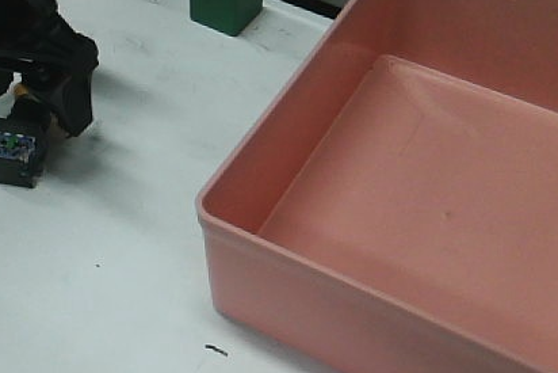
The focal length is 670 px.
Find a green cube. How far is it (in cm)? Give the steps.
Position in the image: (224, 0)
Endpoints: (191, 5), (260, 5)
Size in pixels = 260 - 191 = 69 px
Physical size ~ 6.1 cm
Distance = focal length * physical size / size in pixels = 670 * 6.1 / 69 = 59.2 cm
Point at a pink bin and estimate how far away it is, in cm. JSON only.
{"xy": [420, 219], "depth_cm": 47.1}
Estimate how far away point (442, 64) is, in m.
0.551
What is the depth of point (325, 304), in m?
0.349
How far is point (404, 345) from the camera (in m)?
0.340
